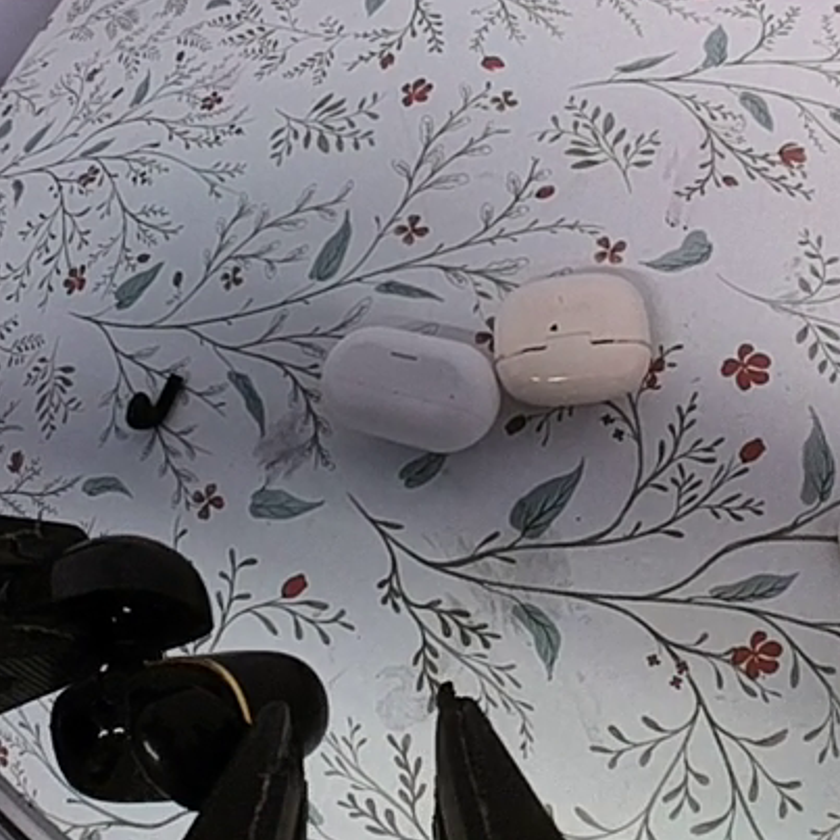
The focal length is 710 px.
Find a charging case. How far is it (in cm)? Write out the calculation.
Location: (422, 390)
Edges: (323, 370), (498, 408)
Size in pixels = √((498 - 323)² + (408 - 370)²) = 179 px
Real size ≈ 6.5 cm
Distance from the camera = focal length · real size / size in pixels = 710 · 6.5 / 179 = 25.8 cm
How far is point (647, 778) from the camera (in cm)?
18.3
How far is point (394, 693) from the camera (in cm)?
22.6
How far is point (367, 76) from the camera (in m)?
0.34
